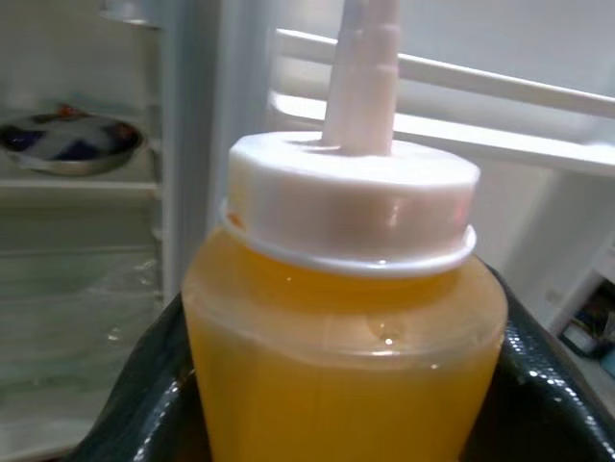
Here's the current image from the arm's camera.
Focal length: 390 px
Seen from the camera, the spot at pixel (245, 89) lies at a depth of 21.4 cm.
Seen from the camera, the spot at pixel (531, 261) lies at a depth of 40.9 cm.
Seen from the camera, the spot at pixel (134, 154) lies at a depth of 47.0 cm.
Seen from the camera, the spot at pixel (580, 388) lies at a depth of 5.7 cm.
